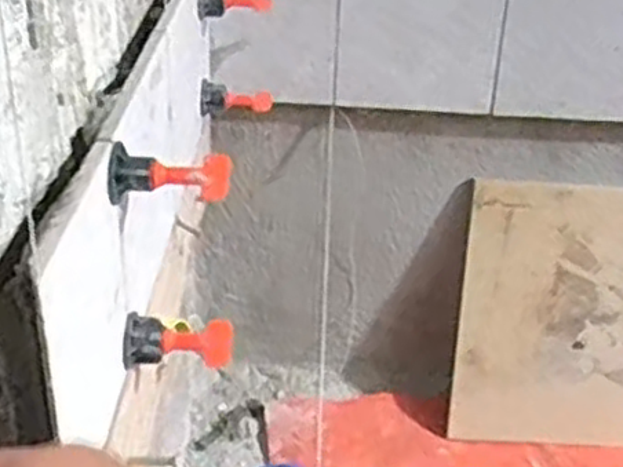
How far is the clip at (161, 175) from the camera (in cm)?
46.3
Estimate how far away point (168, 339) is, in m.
0.502
